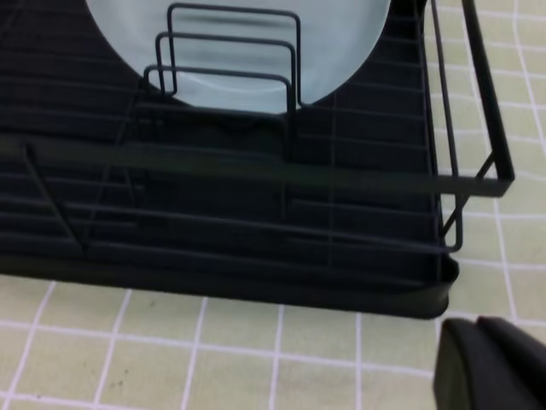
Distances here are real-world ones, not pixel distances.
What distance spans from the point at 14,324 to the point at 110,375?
0.07 meters

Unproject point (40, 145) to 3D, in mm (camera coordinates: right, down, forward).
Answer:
(-102, -34, 238)

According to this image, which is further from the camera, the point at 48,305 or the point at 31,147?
the point at 48,305

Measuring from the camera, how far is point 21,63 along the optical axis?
0.44 meters

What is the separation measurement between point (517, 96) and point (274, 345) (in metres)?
0.31

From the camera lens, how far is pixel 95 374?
31.0cm

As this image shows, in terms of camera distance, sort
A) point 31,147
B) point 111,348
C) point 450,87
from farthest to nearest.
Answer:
point 450,87
point 111,348
point 31,147

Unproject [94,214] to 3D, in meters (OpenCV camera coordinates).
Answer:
(-0.119, -0.004, 0.365)

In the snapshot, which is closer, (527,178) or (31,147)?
(31,147)

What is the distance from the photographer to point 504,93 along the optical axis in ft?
1.50

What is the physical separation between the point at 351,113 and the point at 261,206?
0.12m

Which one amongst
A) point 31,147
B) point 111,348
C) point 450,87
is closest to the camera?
point 31,147

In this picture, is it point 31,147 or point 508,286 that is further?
point 508,286

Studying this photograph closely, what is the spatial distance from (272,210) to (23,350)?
7.18 inches

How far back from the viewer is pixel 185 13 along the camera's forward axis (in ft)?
1.19

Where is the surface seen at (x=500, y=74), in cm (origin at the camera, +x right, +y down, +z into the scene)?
(21.2, -13.1, 47.0)

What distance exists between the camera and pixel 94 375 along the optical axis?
31.0 cm

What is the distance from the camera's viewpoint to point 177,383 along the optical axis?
1.014 feet

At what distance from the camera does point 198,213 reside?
36.9 centimetres

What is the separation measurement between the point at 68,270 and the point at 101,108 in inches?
5.82

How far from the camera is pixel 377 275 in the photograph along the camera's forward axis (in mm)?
327

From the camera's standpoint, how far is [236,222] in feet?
1.19
